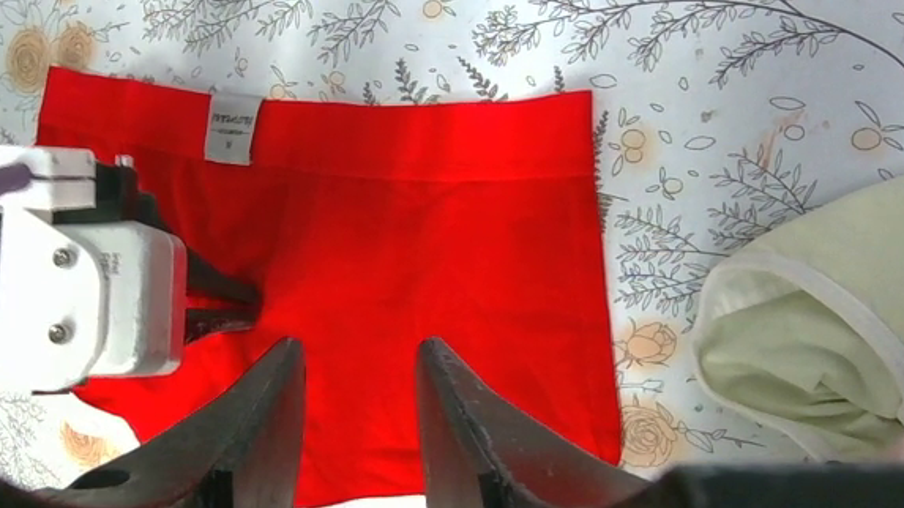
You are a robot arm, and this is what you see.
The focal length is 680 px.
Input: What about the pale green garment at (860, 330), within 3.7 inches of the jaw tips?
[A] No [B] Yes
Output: A
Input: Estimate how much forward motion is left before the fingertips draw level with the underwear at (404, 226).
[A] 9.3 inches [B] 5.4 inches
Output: B
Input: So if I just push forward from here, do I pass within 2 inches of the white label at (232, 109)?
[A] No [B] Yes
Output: A
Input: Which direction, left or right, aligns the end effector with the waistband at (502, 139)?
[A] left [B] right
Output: B
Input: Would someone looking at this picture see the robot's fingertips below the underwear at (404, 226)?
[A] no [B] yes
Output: B
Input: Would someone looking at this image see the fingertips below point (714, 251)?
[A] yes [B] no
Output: A
